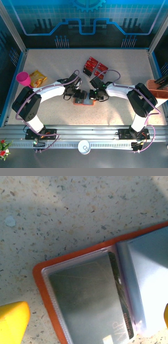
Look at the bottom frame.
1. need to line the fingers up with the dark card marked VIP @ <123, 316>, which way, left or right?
Right.
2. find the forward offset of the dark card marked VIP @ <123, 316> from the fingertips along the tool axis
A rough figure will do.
~0.02 m.
